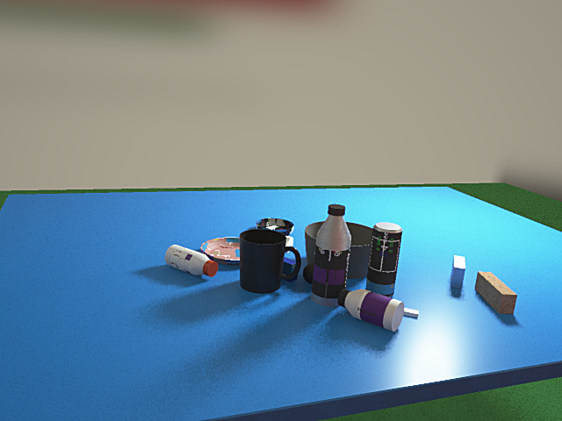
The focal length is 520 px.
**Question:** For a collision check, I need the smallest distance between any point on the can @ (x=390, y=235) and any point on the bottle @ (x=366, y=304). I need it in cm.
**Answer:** around 6 centimeters

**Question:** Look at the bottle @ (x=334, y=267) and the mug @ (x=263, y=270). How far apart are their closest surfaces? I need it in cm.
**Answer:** around 3 centimeters

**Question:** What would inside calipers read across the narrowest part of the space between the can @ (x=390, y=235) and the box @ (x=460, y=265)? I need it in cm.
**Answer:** around 13 centimeters

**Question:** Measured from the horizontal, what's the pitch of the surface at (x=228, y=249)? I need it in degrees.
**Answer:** around 2°

